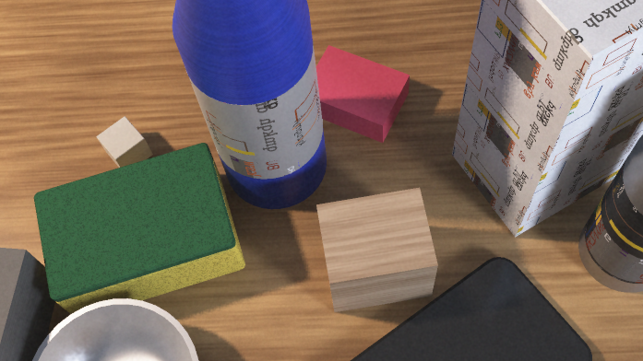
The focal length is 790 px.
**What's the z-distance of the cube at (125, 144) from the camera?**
18.0 inches

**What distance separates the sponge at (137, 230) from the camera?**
16.2 inches

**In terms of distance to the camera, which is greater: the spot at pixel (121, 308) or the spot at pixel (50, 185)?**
the spot at pixel (50, 185)

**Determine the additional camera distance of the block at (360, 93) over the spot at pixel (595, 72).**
6.5 inches

